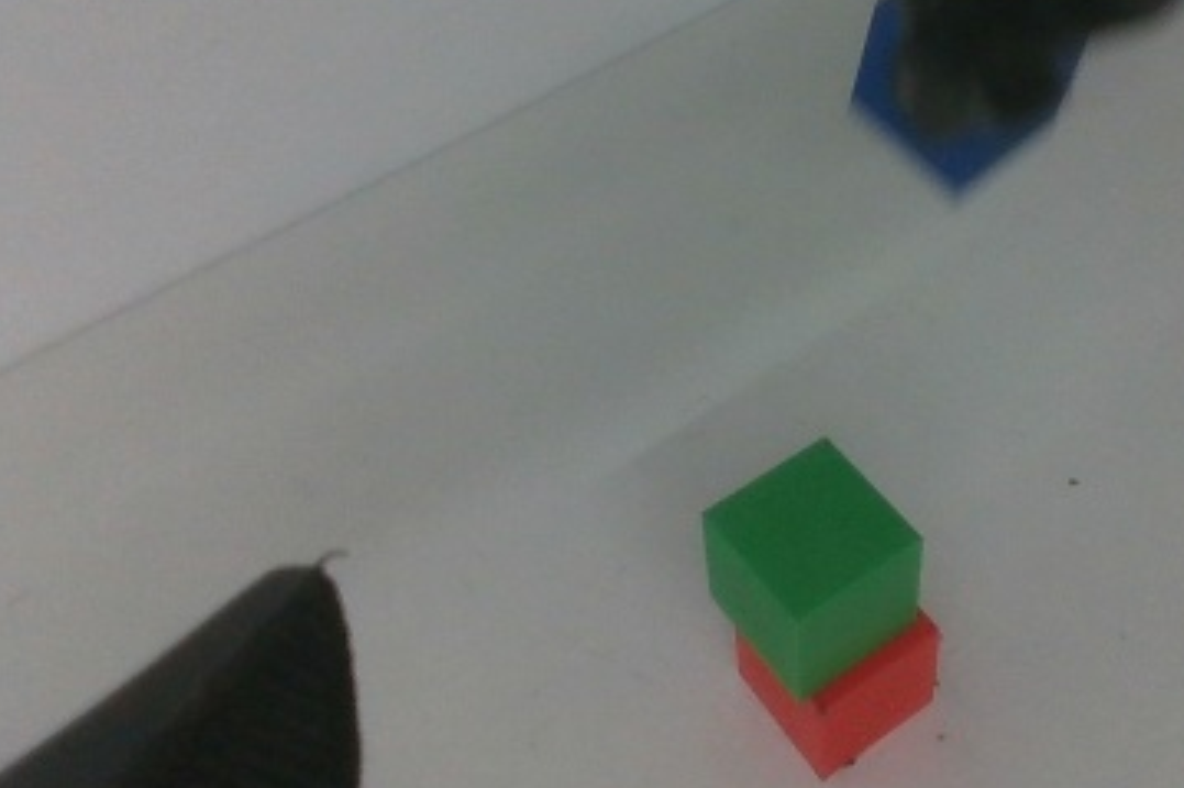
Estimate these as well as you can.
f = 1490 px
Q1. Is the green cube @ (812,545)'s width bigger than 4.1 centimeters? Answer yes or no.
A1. yes

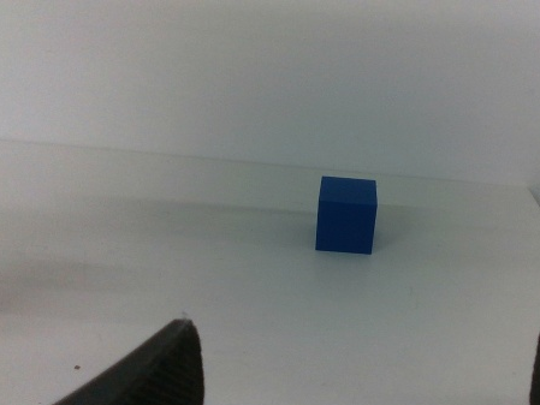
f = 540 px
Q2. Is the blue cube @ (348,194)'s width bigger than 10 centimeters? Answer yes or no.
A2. no

